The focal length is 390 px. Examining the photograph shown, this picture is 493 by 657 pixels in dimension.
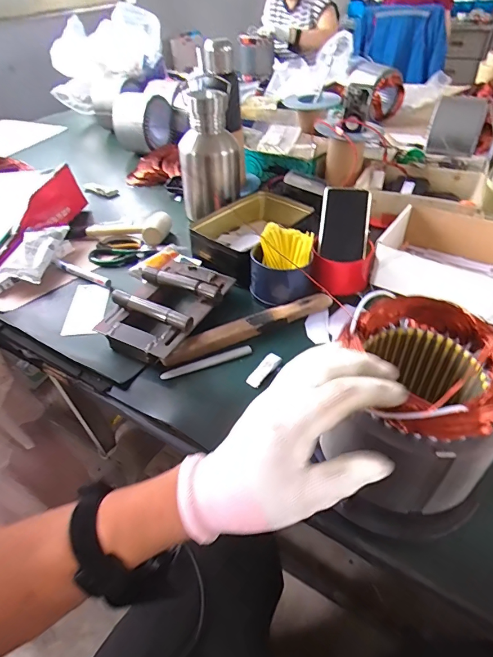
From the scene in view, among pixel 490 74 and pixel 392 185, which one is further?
pixel 490 74

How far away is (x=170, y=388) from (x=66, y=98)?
1439 mm

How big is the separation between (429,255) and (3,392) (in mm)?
769

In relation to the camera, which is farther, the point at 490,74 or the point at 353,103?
the point at 490,74

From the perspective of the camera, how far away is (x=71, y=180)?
2.969ft

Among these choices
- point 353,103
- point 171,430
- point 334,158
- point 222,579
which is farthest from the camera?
point 334,158

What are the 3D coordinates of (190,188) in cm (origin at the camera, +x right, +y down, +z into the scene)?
(-12.2, -30.4, 84.7)

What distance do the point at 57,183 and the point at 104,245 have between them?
214 millimetres

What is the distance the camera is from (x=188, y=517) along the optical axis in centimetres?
26.6

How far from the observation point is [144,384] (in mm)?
543

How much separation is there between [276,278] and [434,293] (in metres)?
0.250

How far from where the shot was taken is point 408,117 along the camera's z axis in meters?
1.510

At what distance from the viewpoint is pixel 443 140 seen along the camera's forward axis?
36.58 inches

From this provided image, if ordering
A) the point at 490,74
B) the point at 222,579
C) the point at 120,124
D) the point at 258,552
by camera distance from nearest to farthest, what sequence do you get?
1. the point at 222,579
2. the point at 258,552
3. the point at 120,124
4. the point at 490,74

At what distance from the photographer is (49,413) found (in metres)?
1.459

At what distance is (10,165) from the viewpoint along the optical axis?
1.131 meters

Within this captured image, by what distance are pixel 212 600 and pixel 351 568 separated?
2.254 ft

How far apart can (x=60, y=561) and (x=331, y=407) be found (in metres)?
0.218

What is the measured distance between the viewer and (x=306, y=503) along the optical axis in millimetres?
247

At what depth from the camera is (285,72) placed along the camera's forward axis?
1.532 meters

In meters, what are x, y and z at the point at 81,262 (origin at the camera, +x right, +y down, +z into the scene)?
(-0.325, -0.130, 0.771)

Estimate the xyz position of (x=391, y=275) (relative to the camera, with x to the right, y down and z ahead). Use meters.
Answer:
(0.238, -0.087, 0.637)

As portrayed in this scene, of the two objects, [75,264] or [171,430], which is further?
[75,264]
